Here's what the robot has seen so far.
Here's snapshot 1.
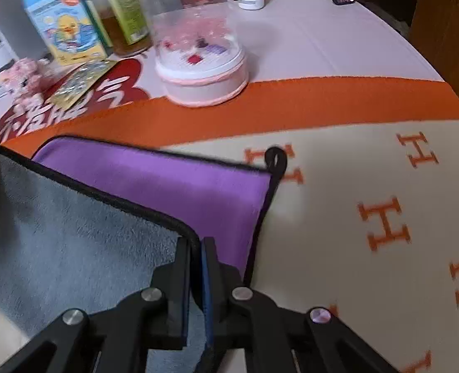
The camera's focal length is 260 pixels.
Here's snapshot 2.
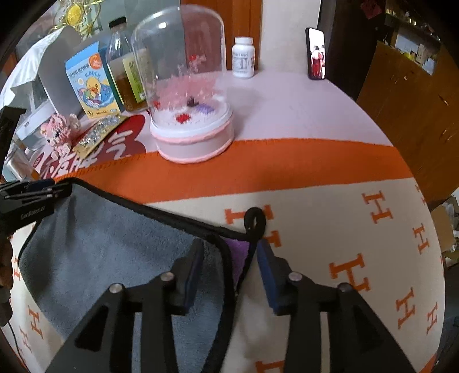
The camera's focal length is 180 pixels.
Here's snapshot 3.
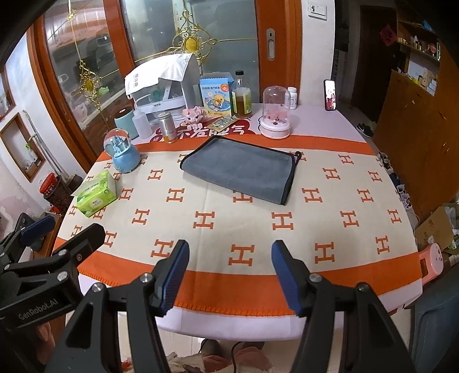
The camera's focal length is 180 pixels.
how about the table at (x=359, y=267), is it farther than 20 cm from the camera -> Yes
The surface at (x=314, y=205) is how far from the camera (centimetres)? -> 38.4
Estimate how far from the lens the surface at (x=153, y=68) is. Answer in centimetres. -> 50.5
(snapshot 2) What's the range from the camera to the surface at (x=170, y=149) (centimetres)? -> 18.5
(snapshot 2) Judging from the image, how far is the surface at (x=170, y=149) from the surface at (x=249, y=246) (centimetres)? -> 13.3
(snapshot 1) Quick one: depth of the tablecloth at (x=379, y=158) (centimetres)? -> 22.1
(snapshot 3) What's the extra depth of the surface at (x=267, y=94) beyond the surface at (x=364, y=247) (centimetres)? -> 16.6
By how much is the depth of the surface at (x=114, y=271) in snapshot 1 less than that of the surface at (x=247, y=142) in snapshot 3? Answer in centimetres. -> 40.5
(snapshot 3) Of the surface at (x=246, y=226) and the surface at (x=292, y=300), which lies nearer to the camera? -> surface at (x=292, y=300)
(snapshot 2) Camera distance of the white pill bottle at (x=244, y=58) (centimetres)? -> 29.2
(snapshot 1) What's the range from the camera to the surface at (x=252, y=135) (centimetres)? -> 24.4
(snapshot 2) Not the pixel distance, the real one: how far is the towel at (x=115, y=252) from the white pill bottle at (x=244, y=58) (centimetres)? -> 41.5
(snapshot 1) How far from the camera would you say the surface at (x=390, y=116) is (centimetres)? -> 24.6
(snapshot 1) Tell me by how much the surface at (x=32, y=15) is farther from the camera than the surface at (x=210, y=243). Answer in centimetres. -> 14.6
